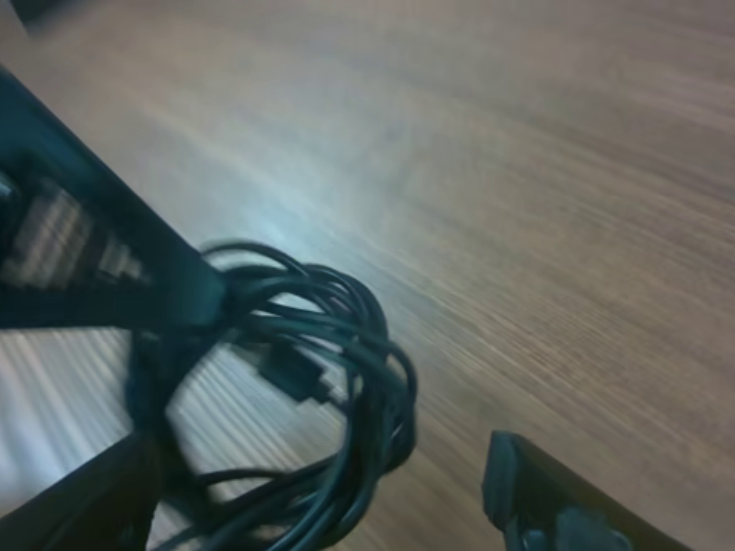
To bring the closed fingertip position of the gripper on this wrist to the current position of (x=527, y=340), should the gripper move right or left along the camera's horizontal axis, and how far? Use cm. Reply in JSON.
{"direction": "right", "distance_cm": 10.1}

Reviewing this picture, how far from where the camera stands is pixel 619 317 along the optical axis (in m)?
0.30

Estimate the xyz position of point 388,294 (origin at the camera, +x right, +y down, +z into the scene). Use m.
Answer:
(0.013, 0.012, 0.326)

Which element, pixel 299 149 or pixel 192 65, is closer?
pixel 299 149

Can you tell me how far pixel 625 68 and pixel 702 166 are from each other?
0.10m

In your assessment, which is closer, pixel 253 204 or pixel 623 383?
pixel 623 383

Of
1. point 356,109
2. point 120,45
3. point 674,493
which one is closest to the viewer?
point 674,493

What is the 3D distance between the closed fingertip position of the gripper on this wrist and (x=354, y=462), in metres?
0.07

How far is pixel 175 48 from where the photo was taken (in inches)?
19.25

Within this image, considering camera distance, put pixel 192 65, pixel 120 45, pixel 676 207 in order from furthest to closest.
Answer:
1. pixel 120 45
2. pixel 192 65
3. pixel 676 207

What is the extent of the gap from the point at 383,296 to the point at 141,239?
0.21 metres

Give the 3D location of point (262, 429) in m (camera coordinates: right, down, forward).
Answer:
(-0.064, 0.094, 0.299)

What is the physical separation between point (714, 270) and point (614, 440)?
11.8cm

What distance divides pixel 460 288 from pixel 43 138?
251mm

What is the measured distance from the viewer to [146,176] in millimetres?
413

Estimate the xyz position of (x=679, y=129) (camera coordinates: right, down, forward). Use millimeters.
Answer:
(207, -98, 346)

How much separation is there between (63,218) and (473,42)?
38.5cm

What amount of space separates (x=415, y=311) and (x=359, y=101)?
0.19m

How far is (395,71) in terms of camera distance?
0.42 m

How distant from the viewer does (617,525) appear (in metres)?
0.06

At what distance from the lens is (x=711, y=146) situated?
1.103 ft

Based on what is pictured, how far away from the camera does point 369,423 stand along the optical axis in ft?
0.52

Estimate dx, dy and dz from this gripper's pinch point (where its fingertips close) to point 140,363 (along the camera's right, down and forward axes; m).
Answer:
(-0.061, -0.008, 0.050)

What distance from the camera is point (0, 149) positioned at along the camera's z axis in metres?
0.11

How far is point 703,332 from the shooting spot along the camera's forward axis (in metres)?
0.28

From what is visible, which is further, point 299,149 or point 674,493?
point 299,149

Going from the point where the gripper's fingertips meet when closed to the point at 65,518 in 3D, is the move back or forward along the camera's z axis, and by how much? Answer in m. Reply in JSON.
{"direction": "back", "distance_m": 0.035}
